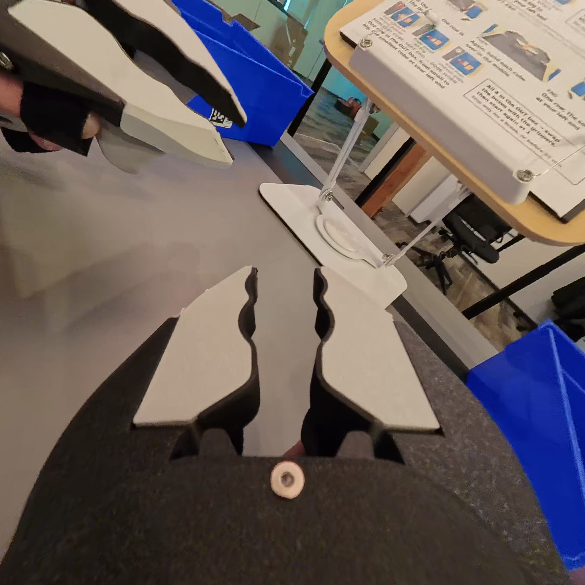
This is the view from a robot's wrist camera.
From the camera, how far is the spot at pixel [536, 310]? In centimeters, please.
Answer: 366.6 centimeters
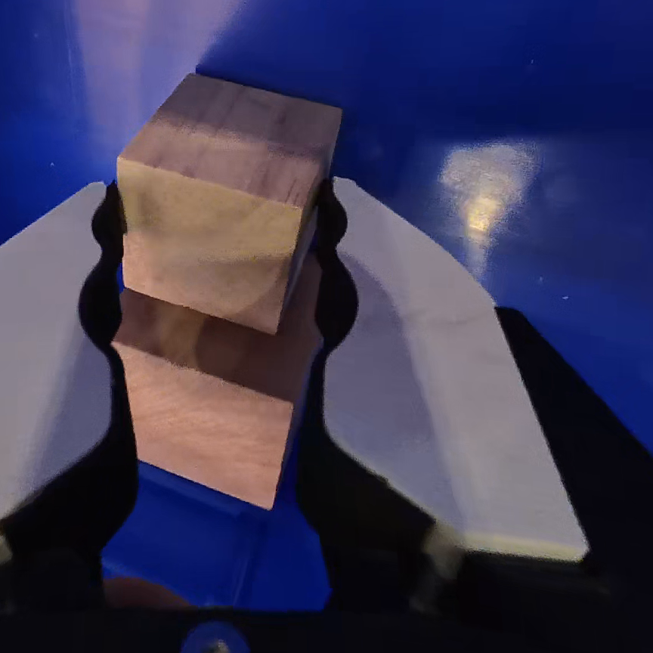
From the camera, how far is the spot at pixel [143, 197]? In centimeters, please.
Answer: 11.8 centimeters
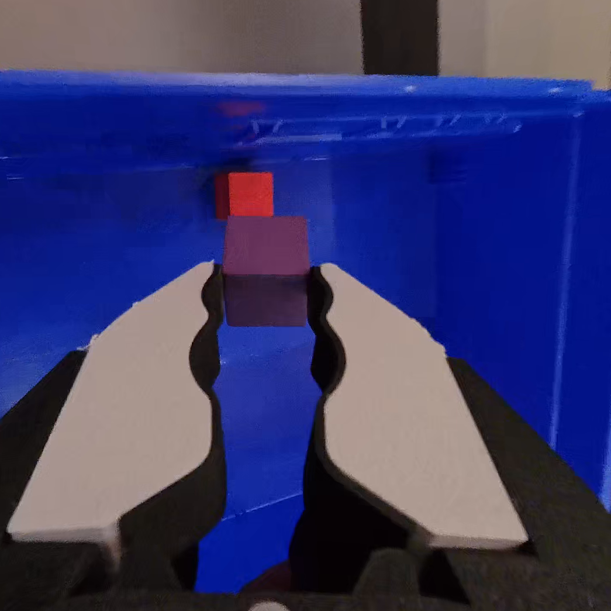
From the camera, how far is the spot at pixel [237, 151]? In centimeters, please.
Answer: 18.7 centimeters
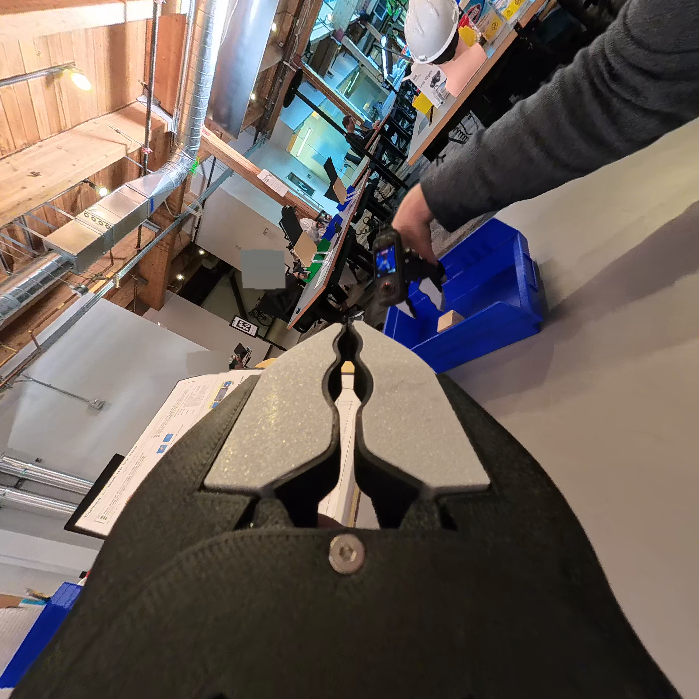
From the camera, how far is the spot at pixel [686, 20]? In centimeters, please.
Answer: 24.6 centimeters
